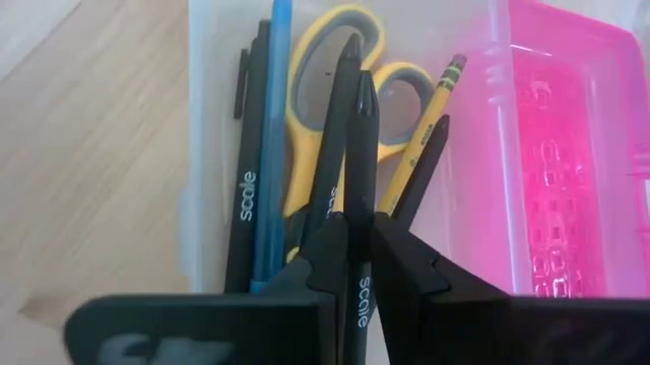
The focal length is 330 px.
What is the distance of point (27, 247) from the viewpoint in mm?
104

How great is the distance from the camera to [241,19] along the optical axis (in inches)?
5.34

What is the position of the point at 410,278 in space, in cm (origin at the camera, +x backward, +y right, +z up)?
(-6.8, 1.8, -2.0)

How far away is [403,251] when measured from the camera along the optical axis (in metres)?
0.079

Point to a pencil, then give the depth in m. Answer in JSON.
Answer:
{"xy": [427, 121], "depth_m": 0.155}

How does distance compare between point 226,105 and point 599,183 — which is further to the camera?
point 599,183

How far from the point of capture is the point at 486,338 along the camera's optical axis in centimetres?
4.2

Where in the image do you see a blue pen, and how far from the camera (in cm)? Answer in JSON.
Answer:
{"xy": [271, 152], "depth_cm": 12.6}

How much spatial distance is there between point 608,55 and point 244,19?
0.756 ft

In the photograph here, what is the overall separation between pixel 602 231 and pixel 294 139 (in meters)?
0.222

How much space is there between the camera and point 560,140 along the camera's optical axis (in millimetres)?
213

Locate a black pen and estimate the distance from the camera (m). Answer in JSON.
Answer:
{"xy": [358, 132], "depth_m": 0.096}

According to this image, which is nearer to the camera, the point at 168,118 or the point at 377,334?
the point at 168,118

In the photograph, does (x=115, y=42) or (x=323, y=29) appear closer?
(x=115, y=42)

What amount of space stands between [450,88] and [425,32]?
0.032 metres

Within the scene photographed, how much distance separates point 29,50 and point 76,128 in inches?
1.14

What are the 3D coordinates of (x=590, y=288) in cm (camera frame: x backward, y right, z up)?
(-21.1, 17.2, -6.9)

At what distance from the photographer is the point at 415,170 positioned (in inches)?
6.11

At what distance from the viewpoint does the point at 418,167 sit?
156 millimetres

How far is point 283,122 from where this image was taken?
0.429ft
